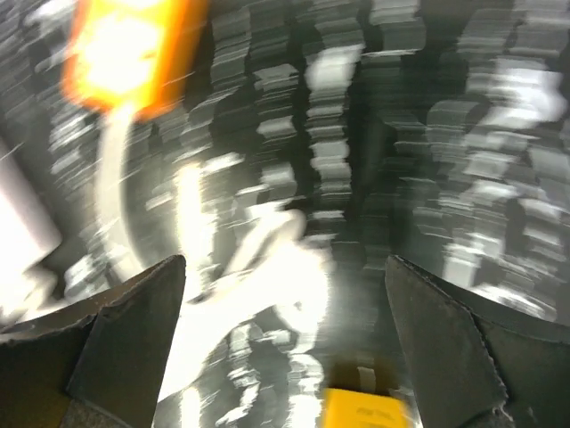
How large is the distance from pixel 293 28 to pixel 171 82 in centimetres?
8.6

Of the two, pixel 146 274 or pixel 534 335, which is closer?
pixel 534 335

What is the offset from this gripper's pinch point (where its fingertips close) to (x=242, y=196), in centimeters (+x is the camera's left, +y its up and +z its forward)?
(3.1, 3.4, 10.1)

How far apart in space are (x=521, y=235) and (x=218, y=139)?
0.22 metres

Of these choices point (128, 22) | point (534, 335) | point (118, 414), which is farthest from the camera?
point (128, 22)

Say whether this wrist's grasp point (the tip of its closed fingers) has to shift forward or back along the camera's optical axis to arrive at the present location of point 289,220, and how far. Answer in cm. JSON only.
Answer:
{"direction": "forward", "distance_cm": 9.9}

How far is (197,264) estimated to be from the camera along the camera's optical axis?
0.870ft

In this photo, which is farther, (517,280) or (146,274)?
(517,280)

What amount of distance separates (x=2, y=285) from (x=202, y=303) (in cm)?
15.6

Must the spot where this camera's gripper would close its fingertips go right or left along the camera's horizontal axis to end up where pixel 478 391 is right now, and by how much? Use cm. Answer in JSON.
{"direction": "right", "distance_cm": 4.4}

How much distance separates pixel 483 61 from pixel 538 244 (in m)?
0.13

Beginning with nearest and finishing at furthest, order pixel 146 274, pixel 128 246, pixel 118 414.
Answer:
1. pixel 118 414
2. pixel 146 274
3. pixel 128 246

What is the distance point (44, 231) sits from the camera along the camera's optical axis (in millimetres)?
255

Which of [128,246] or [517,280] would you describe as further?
[128,246]

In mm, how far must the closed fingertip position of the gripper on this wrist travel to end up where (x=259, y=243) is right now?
108

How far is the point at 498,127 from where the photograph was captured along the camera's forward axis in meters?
0.22

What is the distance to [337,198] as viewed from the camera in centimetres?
24.3

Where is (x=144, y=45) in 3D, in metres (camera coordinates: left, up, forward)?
(0.085, 0.102, 0.204)

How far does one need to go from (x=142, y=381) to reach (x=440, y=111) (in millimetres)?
220

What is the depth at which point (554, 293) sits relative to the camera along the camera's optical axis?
24.1 centimetres

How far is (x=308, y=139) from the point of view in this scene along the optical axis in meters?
0.24

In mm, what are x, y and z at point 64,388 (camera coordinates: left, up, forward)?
(45, -35, 70)

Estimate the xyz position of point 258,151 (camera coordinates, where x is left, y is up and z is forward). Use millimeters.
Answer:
(21, 46, 242)

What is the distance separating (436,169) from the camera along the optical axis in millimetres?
232

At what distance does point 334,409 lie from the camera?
0.840 ft

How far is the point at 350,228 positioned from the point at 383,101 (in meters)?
0.09

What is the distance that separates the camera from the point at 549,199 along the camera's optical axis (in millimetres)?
228
